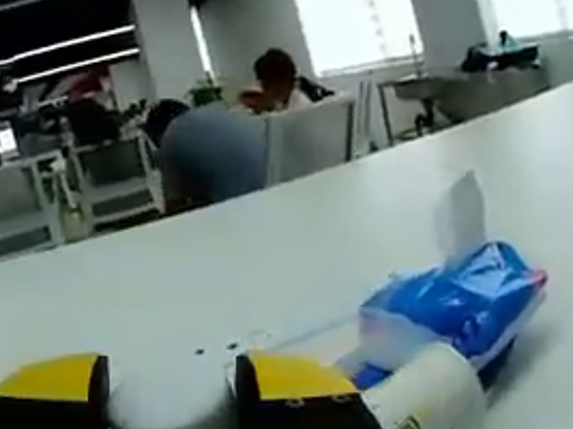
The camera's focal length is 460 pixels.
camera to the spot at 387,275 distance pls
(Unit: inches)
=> 20.7in
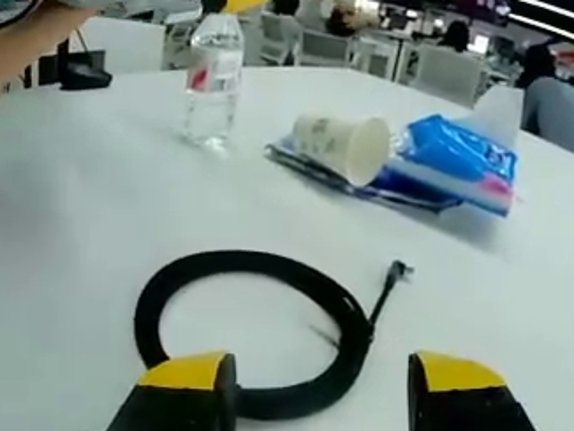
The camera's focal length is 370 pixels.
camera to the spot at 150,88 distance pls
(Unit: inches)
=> 25.1in
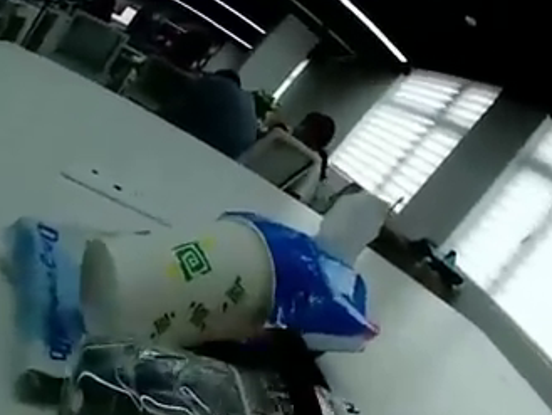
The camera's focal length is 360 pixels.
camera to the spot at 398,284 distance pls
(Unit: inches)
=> 37.9in
